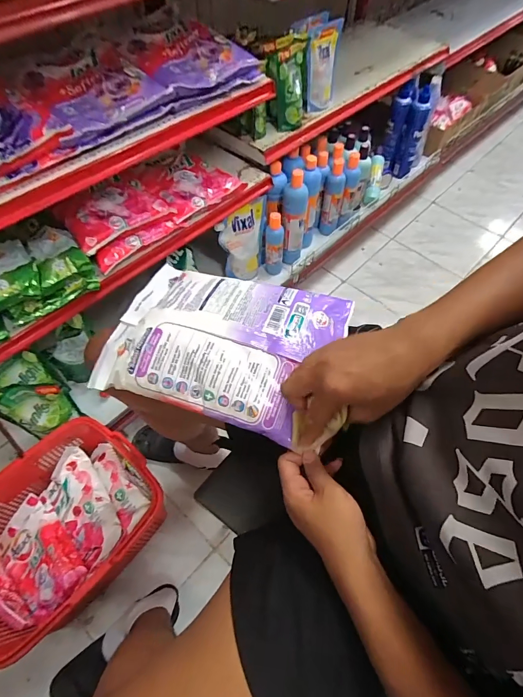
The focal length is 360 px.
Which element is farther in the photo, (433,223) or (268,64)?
(433,223)

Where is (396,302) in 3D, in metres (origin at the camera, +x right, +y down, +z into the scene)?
(0.459, -0.140, 1.243)

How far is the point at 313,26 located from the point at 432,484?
3.547ft

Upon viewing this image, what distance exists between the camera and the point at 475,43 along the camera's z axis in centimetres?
144.3

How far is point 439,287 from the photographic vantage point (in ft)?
4.168

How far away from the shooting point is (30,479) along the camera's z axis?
0.743 m

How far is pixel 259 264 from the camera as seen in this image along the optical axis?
115.9 cm

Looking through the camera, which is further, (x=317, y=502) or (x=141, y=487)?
(x=141, y=487)

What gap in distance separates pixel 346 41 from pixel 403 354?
1391 millimetres

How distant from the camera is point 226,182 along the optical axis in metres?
0.902

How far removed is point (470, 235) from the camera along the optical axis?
144.8 centimetres

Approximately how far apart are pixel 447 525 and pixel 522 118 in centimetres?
231.7

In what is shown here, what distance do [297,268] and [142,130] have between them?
1.950 feet

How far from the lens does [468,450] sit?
25.8cm

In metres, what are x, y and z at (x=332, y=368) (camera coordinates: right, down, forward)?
(0.064, 0.021, 0.322)

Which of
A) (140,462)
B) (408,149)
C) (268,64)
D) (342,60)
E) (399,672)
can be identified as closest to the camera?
(399,672)

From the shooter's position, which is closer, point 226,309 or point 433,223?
point 226,309

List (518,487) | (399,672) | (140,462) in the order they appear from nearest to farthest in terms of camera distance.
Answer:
(518,487)
(399,672)
(140,462)

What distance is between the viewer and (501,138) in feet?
5.915

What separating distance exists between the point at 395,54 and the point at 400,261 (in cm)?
65.4

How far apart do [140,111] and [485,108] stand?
1553mm

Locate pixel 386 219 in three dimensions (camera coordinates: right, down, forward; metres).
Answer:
(0.478, -0.470, 1.438)

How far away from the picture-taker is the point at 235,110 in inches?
31.12
